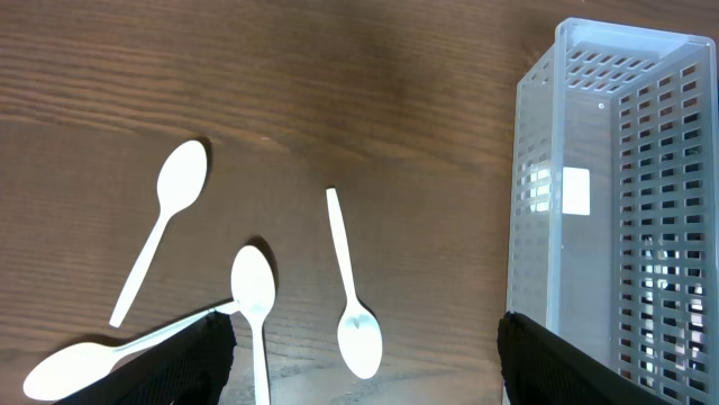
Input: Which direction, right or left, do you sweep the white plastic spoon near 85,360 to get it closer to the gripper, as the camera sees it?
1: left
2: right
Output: 2
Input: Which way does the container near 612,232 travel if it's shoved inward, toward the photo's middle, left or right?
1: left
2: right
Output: 1
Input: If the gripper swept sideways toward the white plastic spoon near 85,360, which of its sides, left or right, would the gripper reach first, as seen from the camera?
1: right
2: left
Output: 1
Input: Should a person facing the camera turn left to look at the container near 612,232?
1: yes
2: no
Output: 1
